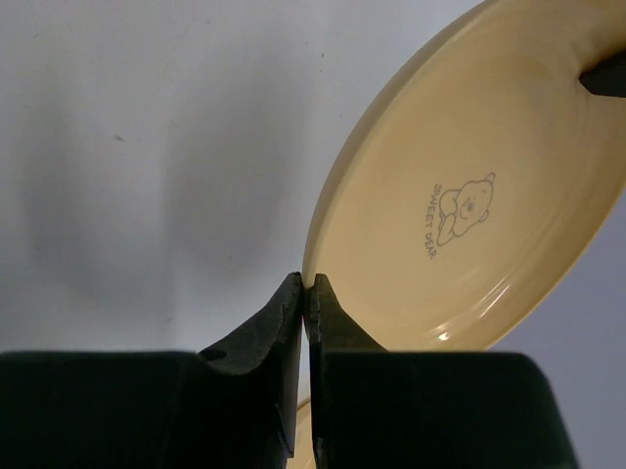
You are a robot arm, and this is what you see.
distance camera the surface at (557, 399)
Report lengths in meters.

0.677 m

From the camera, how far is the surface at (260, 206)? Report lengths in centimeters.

32.5 cm

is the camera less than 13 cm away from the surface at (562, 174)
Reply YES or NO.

NO

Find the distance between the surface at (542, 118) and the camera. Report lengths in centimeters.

17.8 cm

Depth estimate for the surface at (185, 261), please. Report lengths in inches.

11.2 in

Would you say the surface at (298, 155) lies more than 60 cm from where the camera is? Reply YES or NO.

NO

